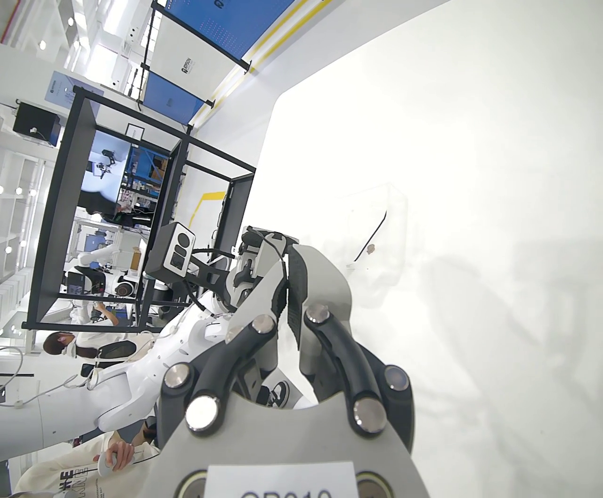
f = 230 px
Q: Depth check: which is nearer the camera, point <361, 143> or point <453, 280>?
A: Point <453, 280>
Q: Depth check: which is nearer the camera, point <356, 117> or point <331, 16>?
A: Point <356, 117>
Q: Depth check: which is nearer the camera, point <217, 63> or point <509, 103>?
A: Point <509, 103>
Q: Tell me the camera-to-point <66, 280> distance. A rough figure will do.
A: 130 centimeters
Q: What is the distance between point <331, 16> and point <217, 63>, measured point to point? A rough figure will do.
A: 182 centimeters
